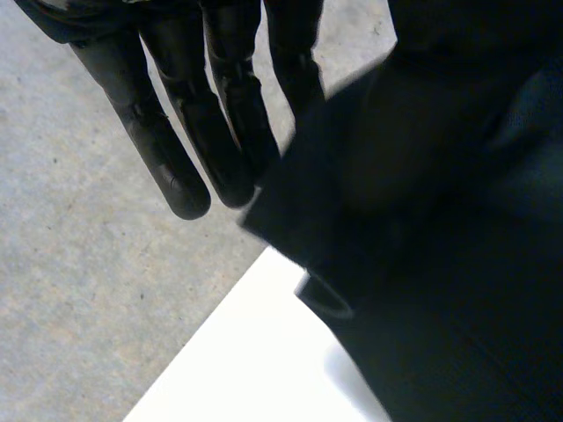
Prompt: Please report the distance between the lens and pixel (91,280). [m]
Response: 0.497

Prompt: At what distance from the camera does pixel (136,372) appear (m)?
Response: 0.515

Prompt: What distance separates pixel (79,161) from the camera (m)?
Response: 0.492

Prompt: Compare the depth of pixel (241,239) and pixel (196,397). Which is farther?
Response: pixel (241,239)

Prompt: Depth reading at pixel (3,245) (m)?
Response: 0.464

